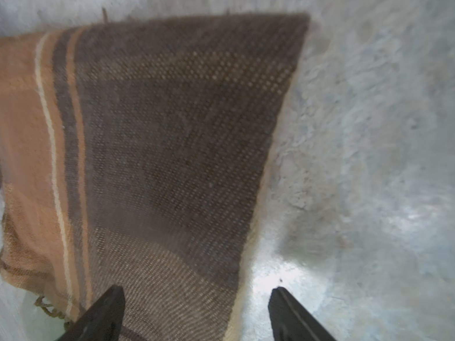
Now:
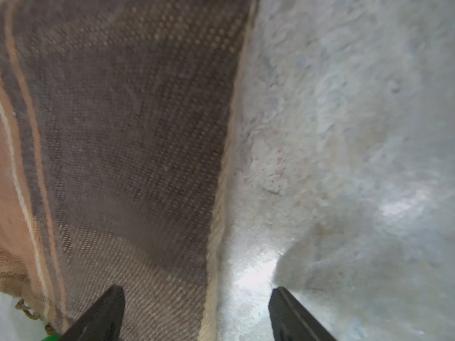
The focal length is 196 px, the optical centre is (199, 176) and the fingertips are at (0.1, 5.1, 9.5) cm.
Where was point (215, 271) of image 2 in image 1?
[244, 277]
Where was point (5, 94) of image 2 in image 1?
[56, 110]
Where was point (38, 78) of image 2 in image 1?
[92, 99]
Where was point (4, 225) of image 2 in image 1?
[33, 226]
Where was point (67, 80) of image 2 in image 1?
[121, 103]
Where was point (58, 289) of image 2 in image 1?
[84, 288]
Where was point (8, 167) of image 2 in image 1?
[49, 173]
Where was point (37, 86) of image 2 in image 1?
[91, 106]
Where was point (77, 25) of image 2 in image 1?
[139, 60]
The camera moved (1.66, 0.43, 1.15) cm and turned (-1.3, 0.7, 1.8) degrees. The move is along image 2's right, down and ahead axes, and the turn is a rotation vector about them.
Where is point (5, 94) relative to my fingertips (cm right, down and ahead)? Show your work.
Same point in image 1: (56, 110)
Lens distortion: small
Without the rotation = (56, 110) rotated by (1.3, -0.7, -1.8) degrees = (49, 109)
Parallax in x = 49 − 5 = 44 px
Pixels from centre = 49 − 199 = -150 px
Depth = (focal length × move right − pixels from centre × move ahead) ÷ parallax = (196 × 1.66 − (-150) × 1.15) ÷ 44 = (325.36 − (-172.5)) ÷ 44 = 497.86 ÷ 44 = 11.3 cm
Right of the camera ≈ -11.2 cm
Down from the camera ≈ -4.4 cm
From the fingertips = (right, down, depth) − fingertips = (-11.2, -4.4, 11.3) − (0.1, 5.1, 9.5) = (-11.3, -9.5, 1.8) cm
If I closed now, would that point be between the fingertips? no
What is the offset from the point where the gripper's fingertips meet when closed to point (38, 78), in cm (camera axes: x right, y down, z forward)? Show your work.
Same point in image 1: (92, 99)
Lens distortion: small
Without the rotation = (92, 99) rotated by (1.3, -0.7, -1.8) degrees = (85, 97)
Parallax in x = 85 − 38 = 47 px
Pixels from centre = 85 − 199 = -114 px
Depth = (focal length × move right − pixels from centre × move ahead) ÷ parallax = (196 × 1.66 − (-114) × 1.15) ÷ 47 = (325.36 − (-131.1)) ÷ 47 = 456.46 ÷ 47 = 9.7 cm
Right of the camera ≈ -8.0 cm
Down from the camera ≈ -4.5 cm
From the fingertips = (right, down, depth) − fingertips = (-8.0, -4.5, 9.7) − (0.1, 5.1, 9.5) = (-8.1, -9.6, 0.2) cm
If I closed now, would that point be between the fingertips? no
